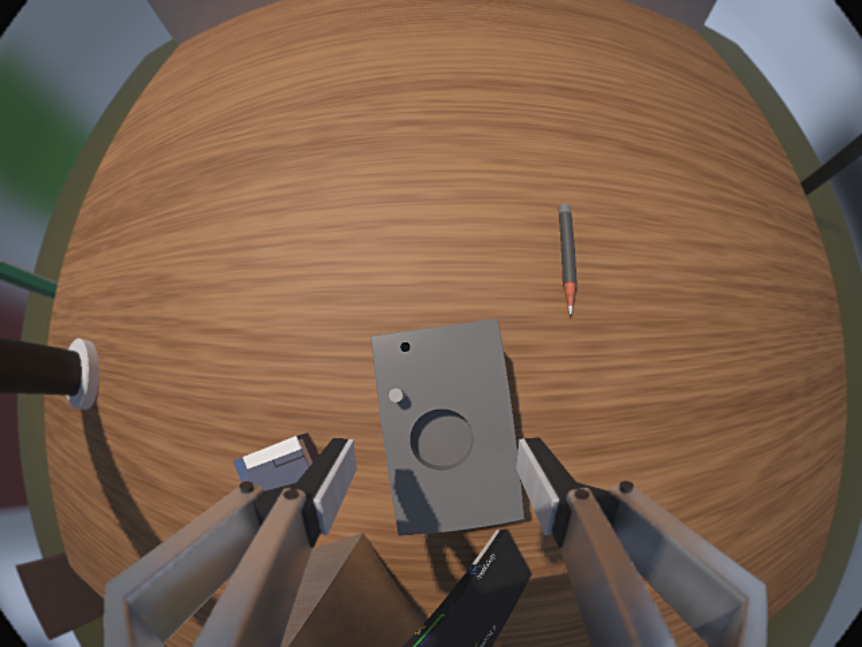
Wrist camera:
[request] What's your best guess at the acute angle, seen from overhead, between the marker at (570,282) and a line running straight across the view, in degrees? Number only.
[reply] 85
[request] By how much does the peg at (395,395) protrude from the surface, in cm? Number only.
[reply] 1.1
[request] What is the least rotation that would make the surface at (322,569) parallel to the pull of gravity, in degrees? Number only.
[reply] 0
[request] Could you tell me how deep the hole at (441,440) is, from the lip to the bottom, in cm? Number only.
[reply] 1.1
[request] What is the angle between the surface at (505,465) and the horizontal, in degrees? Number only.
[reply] 0
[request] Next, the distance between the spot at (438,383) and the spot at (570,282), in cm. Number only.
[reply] 12.6
